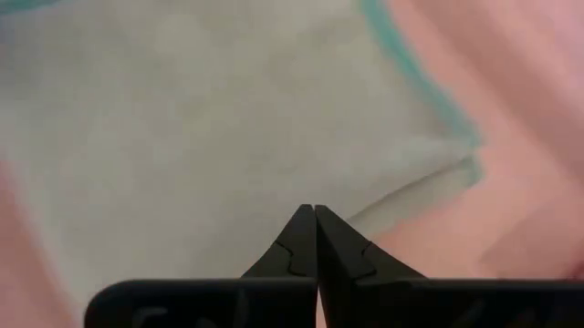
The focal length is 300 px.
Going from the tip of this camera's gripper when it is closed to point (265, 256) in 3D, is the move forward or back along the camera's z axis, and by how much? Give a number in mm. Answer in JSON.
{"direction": "back", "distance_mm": 41}

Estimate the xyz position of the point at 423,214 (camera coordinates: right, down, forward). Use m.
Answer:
(0.068, 0.025, 0.151)

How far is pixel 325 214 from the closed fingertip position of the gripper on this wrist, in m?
0.013

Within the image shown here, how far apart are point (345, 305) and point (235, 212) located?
0.094 metres

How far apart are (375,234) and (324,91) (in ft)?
0.259

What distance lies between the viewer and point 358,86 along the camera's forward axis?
159 millimetres

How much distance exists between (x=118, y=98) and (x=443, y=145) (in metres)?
0.175

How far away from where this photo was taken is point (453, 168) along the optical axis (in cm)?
15.4

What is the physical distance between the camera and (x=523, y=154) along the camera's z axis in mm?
155

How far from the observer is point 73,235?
0.151 metres

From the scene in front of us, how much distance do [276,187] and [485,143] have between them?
0.112 m

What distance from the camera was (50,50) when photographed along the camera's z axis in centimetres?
16.3

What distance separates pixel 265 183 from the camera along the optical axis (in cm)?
15.3

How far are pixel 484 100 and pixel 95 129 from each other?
20.9 cm

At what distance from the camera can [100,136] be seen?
0.157 metres

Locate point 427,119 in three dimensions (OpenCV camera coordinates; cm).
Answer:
(7.2, -2.4, 15.7)

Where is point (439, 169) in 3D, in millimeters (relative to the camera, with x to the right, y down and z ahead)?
(77, 2, 154)

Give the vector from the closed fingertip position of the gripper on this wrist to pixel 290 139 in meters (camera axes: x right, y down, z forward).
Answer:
(-0.011, -0.032, 0.046)

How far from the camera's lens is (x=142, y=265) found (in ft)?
0.488

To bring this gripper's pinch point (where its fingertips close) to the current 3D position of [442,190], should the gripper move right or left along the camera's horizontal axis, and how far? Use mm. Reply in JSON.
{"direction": "right", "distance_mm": 67}

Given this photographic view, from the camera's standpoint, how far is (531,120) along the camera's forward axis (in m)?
0.157
